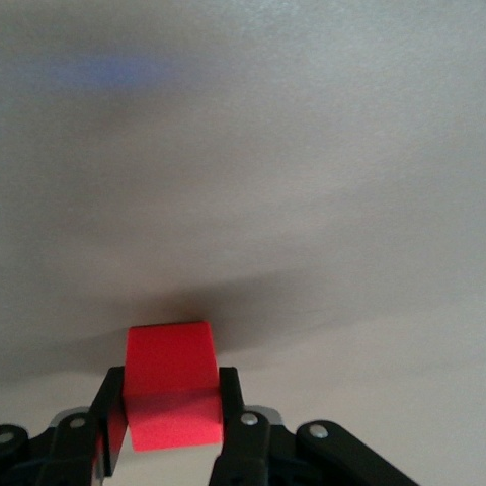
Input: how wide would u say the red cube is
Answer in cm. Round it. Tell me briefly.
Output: The red cube is approximately 3 centimeters in width.
